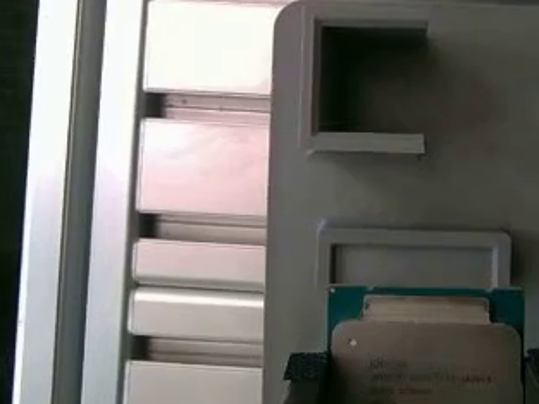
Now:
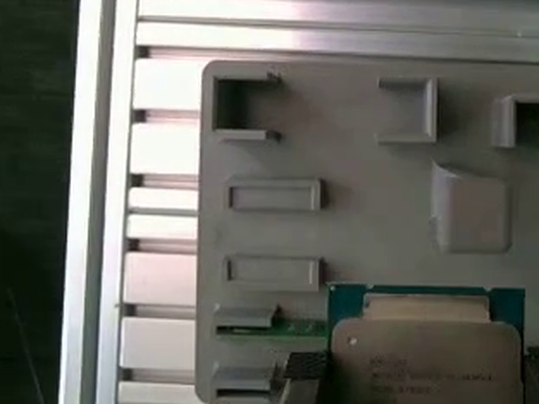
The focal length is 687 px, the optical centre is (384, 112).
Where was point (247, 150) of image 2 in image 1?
[354, 174]
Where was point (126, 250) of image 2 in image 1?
[127, 356]
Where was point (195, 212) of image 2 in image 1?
[257, 286]
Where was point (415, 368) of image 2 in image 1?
moved
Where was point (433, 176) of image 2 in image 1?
out of view
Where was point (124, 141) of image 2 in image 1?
[126, 153]
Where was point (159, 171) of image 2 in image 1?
[190, 207]
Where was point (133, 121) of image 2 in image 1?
[142, 114]
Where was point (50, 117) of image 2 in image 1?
hidden
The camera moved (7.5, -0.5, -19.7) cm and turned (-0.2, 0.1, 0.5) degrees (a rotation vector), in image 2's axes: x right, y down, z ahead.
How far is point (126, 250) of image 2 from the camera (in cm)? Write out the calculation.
Match in image 1: (127, 356)
Lens distortion: small
With the camera's turn undone = (127, 356) rotated by (0.2, -0.1, -0.5) degrees = (128, 356)
Shift in y = 356 − 250 = 106 px
Pixels from centre = 356 − 112 = 244 px
Depth = (focal length × move down − pixels from centre × move ahead) / shift = (687 × (-0.5) − 244 × (-19.7)) / 106 = (-343.5 − (-4806.8)) / 106 = 4463.3 / 106 = 42.1 cm
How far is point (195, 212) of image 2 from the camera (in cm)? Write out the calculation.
Match in image 1: (257, 286)
Lens distortion: small
With the camera's turn undone = (257, 286) rotated by (0.2, -0.1, -0.5) degrees = (257, 285)
Shift in y = 285 − 212 = 73 px
Pixels from centre = 285 − 112 = 173 px
Depth = (focal length × move down − pixels from centre × move ahead) / shift = (687 × (-0.5) − 173 × (-19.7)) / 73 = (-343.5 − (-3408.1)) / 73 = 3064.6 / 73 = 42.0 cm
